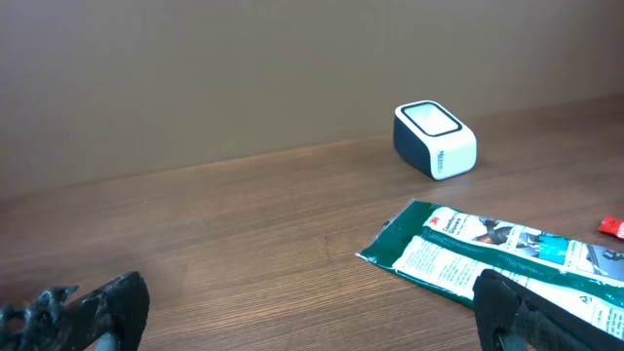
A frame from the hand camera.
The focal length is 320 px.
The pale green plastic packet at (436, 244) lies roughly 0.29 m from the fingertips.
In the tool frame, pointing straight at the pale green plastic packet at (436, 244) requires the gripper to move down.
